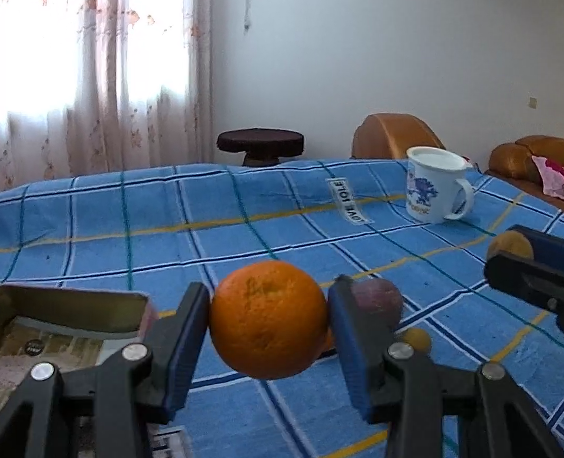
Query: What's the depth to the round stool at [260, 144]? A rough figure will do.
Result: about 2047 mm
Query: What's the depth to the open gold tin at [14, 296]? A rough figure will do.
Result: about 195 mm
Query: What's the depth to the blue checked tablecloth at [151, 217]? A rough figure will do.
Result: about 392 mm
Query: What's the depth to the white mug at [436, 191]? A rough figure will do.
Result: about 428 mm
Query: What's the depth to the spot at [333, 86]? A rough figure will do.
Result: about 2332 mm
